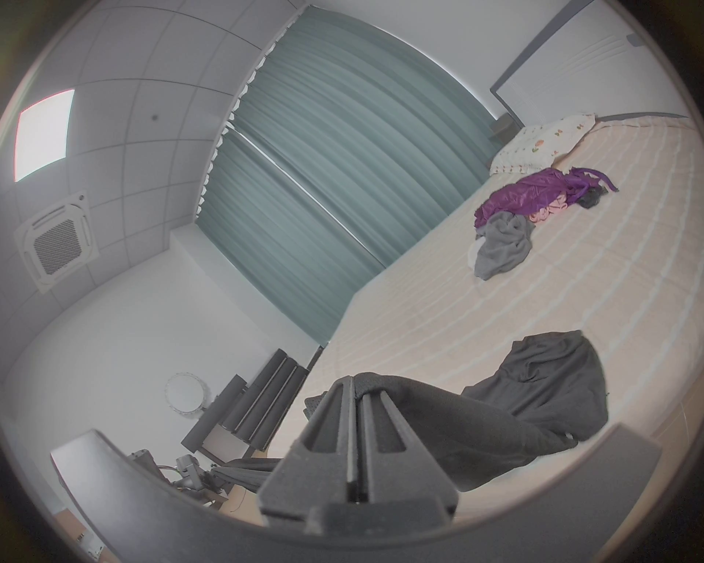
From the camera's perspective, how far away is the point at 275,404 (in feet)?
6.33

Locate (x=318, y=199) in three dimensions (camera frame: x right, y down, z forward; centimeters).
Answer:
(-32.3, -81.2, 177.8)

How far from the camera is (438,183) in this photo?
140.8 centimetres

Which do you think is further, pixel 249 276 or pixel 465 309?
pixel 249 276

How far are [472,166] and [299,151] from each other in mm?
1577

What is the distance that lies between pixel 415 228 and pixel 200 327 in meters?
2.83

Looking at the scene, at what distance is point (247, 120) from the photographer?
153.3 cm

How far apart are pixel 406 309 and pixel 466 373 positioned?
44.2 centimetres

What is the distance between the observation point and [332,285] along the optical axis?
2.22 metres

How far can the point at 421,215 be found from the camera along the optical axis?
1.58 metres

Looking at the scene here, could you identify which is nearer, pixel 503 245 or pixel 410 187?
pixel 503 245

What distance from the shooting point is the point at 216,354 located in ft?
6.65

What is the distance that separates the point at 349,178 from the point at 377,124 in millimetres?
536

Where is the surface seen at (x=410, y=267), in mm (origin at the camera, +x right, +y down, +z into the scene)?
(359, -86, 1117)

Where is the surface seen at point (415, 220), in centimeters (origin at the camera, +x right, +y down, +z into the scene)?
(57.3, -54.6, 161.5)

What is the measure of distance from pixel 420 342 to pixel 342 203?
5.061 feet

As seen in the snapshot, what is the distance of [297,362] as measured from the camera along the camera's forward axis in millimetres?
2447

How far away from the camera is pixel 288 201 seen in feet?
6.16

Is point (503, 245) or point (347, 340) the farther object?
point (347, 340)

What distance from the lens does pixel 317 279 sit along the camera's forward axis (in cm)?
224.9

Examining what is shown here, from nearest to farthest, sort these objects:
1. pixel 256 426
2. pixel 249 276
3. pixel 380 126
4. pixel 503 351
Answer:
1. pixel 503 351
2. pixel 380 126
3. pixel 256 426
4. pixel 249 276

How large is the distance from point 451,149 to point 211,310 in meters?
3.31

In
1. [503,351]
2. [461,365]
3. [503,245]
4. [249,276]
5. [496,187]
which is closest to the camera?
[503,351]
